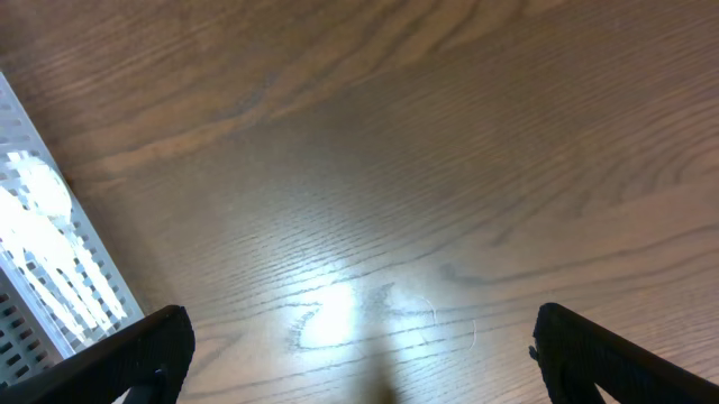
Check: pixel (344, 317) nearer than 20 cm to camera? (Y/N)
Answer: N
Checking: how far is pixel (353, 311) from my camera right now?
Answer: 35.8 cm
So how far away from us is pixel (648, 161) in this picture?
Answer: 31.1 cm
